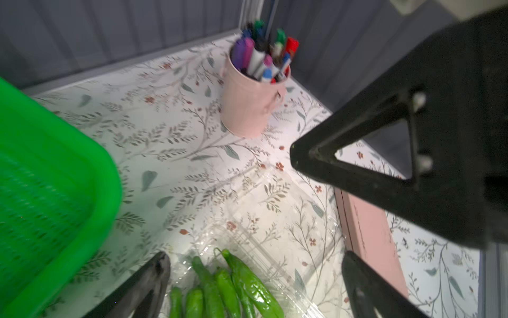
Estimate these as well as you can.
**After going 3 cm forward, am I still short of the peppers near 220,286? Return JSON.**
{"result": true}

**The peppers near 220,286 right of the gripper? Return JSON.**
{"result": false}

